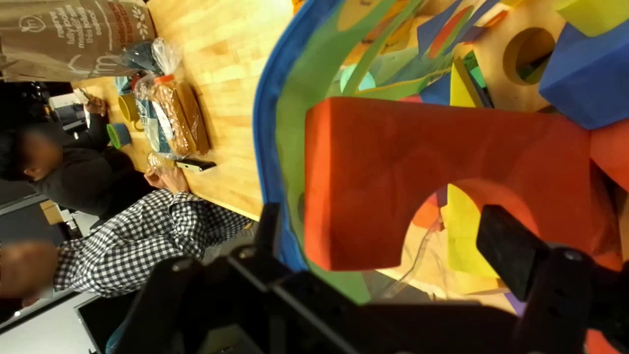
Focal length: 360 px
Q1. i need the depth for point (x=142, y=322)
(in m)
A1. Approx. 0.084 m.

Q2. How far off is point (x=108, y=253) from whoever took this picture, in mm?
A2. Approx. 1044 mm.

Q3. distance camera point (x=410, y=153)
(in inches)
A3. Approx. 6.4 in.

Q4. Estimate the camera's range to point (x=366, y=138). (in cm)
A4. Approx. 15.5 cm.

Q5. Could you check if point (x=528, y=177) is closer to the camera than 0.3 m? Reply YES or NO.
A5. YES.

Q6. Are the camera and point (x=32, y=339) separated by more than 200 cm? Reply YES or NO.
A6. YES.

